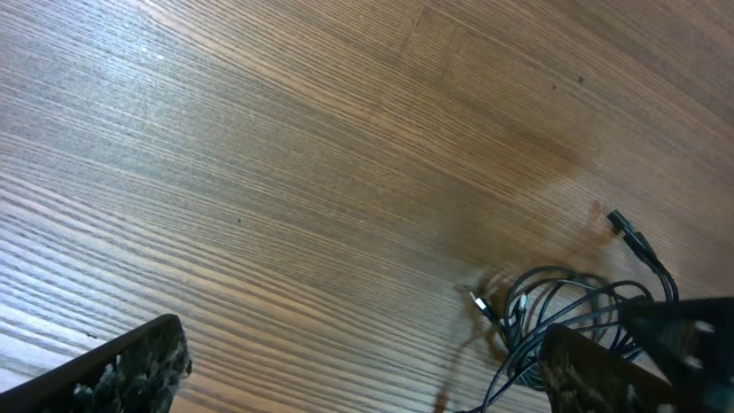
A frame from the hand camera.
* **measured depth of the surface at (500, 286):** 12 inches
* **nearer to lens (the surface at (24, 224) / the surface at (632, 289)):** the surface at (24, 224)
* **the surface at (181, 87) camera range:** 10 inches
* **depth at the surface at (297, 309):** 11 inches
